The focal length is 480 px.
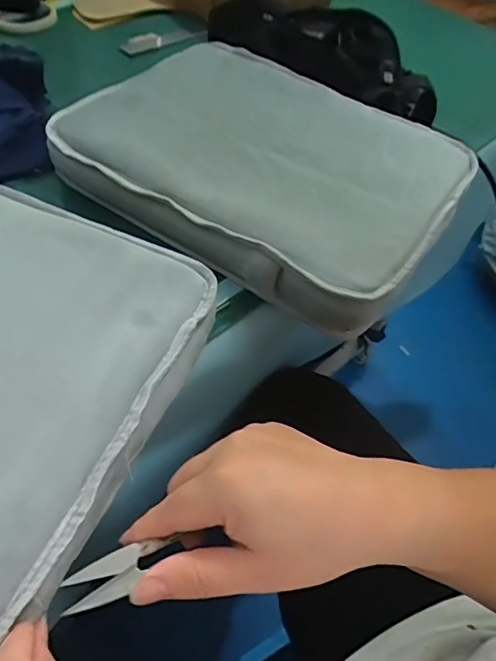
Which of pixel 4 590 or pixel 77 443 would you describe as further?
pixel 77 443

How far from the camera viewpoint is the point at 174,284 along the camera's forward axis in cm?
35.3

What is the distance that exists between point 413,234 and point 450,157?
0.455 feet

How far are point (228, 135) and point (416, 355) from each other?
94.6cm

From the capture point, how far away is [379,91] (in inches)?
21.63

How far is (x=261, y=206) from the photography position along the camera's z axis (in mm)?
409

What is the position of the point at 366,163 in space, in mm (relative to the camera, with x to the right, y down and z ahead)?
(112, -158, 458)

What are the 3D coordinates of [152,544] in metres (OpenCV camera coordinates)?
(-0.049, 0.111, 0.251)

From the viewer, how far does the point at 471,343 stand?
1.288 metres

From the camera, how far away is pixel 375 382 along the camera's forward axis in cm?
122.8

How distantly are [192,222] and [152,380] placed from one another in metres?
0.159

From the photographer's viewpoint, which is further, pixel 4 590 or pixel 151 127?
pixel 151 127

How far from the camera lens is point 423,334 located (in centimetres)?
125.7

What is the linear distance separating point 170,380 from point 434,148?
353mm

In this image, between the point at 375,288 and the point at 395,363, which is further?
the point at 395,363

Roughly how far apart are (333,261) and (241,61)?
31.3 centimetres

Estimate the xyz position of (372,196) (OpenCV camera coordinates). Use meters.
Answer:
(0.111, -0.121, 0.435)

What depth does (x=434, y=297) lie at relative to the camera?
1281 mm

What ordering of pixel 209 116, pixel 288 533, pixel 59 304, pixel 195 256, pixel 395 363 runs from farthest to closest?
1. pixel 395 363
2. pixel 209 116
3. pixel 195 256
4. pixel 59 304
5. pixel 288 533

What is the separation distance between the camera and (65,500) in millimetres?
263

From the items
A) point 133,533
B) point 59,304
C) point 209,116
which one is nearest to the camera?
point 133,533

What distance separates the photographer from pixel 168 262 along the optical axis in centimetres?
36.5

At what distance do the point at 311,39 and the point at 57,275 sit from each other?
16.61 inches
